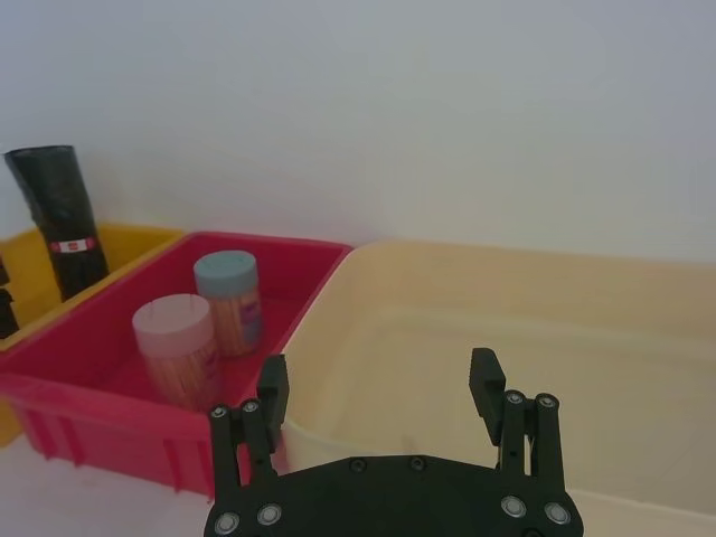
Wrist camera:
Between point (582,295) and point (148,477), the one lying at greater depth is point (582,295).
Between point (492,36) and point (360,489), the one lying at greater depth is point (492,36).
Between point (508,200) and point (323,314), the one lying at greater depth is point (508,200).
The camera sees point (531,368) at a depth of three hundred sixty-three millimetres.
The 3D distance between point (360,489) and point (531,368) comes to two hundred ninety-eight millimetres.
